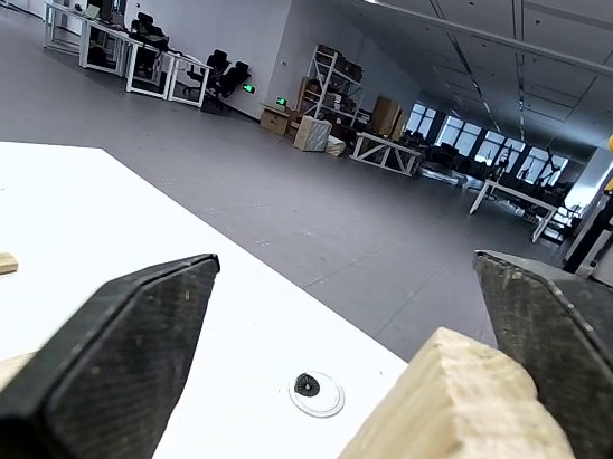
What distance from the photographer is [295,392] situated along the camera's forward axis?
1.084 feet

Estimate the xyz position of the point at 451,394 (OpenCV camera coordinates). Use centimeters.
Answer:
(2.6, 3.0, 5.9)

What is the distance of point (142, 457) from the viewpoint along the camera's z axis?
0.068 meters

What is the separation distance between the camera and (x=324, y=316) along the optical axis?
0.460 meters

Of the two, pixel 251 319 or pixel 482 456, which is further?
pixel 251 319

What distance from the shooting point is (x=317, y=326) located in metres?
0.435

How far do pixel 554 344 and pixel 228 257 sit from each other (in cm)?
49.9

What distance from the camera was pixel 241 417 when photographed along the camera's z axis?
29.3 cm

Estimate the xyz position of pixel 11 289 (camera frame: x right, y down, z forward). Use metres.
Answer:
(-0.284, 0.059, 0.348)

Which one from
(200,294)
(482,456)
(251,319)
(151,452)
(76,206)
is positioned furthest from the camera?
(76,206)

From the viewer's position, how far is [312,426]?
0.303 metres

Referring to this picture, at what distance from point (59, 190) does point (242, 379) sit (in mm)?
447

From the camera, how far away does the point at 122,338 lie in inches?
2.50

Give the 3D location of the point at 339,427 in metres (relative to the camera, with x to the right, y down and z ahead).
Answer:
(0.031, 0.185, 0.309)

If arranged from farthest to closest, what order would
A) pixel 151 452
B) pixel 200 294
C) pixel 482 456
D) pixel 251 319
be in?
pixel 251 319 → pixel 200 294 → pixel 151 452 → pixel 482 456

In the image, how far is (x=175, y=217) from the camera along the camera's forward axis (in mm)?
600

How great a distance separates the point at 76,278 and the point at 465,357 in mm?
432

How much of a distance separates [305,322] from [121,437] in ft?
1.260

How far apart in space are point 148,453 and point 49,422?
27 millimetres

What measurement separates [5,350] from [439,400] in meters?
0.354

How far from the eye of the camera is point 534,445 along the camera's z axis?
0.053m

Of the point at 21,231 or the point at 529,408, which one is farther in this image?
the point at 21,231
